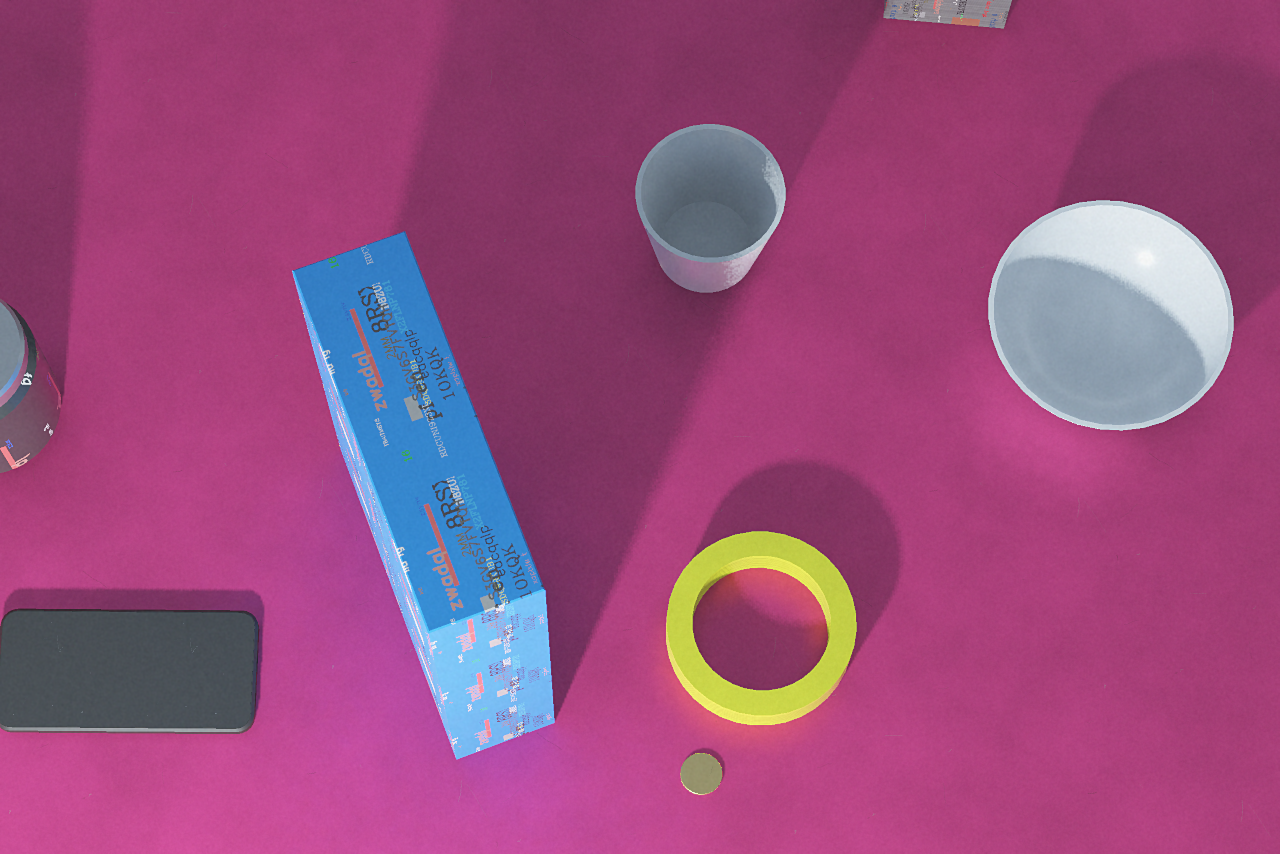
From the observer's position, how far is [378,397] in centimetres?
139.0

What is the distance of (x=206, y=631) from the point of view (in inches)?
64.13

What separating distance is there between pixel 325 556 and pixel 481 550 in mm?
303

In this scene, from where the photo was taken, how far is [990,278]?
1709 millimetres

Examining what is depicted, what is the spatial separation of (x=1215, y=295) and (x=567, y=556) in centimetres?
39.3

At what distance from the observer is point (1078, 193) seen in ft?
5.66

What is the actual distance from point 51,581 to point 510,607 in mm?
386

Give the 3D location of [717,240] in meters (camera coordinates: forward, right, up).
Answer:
(1.710, 0.045, 0.108)

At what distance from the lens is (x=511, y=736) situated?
63.54 inches

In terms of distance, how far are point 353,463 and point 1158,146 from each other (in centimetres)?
52.8

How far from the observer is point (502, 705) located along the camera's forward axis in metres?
1.54

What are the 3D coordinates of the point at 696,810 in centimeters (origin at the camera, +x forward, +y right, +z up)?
(160.9, 3.1, -20.8)

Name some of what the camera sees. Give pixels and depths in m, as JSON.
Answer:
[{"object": "phone", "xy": [128, 671], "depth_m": 1.621}]

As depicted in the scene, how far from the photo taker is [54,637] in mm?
1627

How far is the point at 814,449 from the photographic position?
65.94 inches
